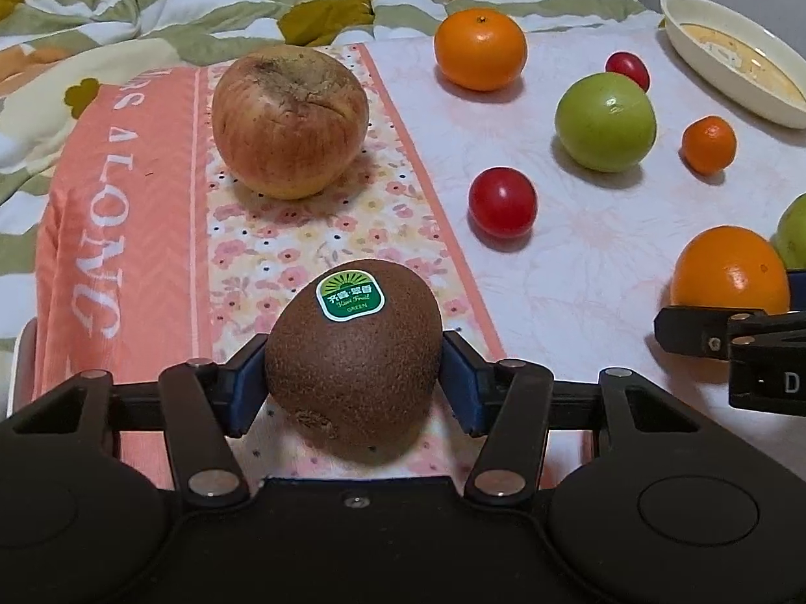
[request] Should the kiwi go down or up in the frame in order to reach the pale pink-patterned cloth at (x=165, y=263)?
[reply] up
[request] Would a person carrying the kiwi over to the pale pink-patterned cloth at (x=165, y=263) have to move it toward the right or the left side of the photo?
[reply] left
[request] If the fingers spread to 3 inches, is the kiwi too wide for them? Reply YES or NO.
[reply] NO
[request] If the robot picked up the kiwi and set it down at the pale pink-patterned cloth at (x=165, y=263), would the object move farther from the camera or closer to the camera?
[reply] farther
